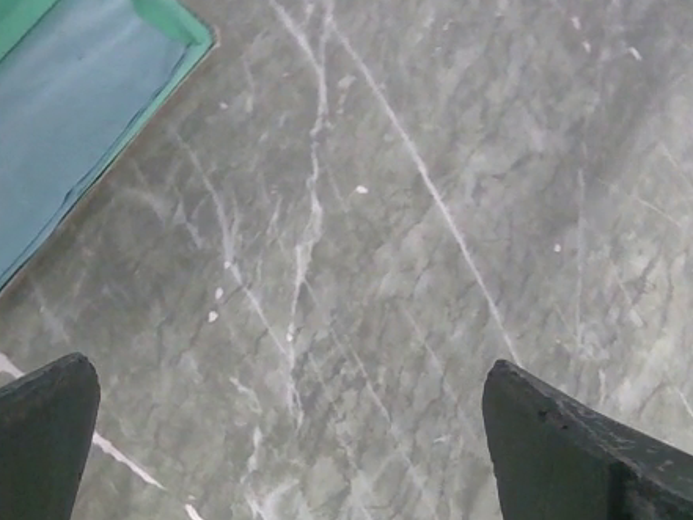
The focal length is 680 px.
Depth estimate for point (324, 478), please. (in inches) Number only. 11.7
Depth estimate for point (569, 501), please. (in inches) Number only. 3.9
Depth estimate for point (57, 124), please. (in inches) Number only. 11.0
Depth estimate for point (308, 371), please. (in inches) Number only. 12.0
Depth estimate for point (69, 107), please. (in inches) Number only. 11.1
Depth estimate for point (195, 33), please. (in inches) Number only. 11.9
